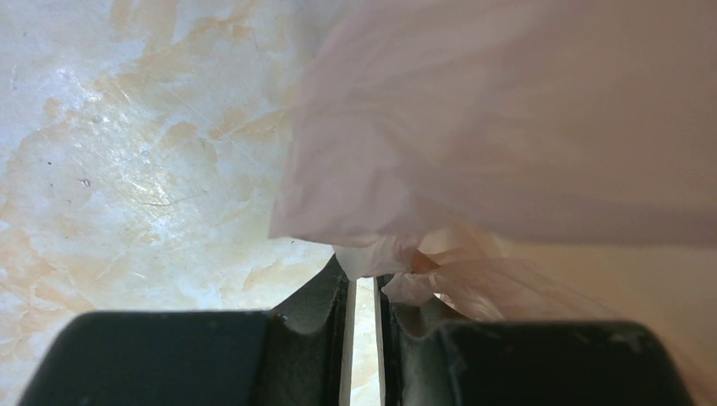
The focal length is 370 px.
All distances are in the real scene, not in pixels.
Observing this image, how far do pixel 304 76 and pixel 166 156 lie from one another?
0.057 m

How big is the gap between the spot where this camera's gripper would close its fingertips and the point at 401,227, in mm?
23

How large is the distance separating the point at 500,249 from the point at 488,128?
0.199 feet

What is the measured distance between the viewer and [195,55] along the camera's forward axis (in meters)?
0.117

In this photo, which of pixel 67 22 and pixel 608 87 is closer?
pixel 67 22

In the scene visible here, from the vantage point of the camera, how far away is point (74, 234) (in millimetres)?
135

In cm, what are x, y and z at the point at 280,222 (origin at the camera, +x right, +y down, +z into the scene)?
(-3.6, 0.8, 15.4)

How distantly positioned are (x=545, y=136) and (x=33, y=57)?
0.188 metres

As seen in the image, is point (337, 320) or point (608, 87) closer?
point (337, 320)

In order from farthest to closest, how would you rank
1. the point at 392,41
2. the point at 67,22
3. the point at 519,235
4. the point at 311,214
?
the point at 519,235
the point at 311,214
the point at 392,41
the point at 67,22

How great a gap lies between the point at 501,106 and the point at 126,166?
149 millimetres

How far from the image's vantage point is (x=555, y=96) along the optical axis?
0.514ft

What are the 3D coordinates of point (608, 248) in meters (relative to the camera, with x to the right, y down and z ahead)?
(0.122, 0.023, 0.181)

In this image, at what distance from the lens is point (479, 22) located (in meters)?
0.139

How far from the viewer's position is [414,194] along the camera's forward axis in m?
0.162

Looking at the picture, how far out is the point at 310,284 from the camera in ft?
0.340

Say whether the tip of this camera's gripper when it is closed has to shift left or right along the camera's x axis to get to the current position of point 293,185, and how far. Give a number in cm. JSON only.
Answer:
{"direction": "left", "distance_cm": 2.9}

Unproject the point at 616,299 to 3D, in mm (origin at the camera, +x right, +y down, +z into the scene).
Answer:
(135, 51, 194)

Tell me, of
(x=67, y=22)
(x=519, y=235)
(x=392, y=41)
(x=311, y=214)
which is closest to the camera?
(x=67, y=22)

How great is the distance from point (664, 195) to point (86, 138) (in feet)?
0.786

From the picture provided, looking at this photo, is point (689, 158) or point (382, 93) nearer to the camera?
point (382, 93)

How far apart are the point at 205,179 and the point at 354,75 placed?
0.069 meters

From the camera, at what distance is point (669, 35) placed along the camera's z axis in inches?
5.78

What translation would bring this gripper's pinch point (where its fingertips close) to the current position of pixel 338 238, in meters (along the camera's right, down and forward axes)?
(-0.011, -0.004, 0.010)

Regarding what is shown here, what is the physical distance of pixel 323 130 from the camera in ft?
0.466

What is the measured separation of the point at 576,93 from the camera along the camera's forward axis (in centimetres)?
15.7

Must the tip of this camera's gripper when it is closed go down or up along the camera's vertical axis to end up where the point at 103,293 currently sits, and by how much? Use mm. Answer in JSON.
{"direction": "down", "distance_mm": 18}
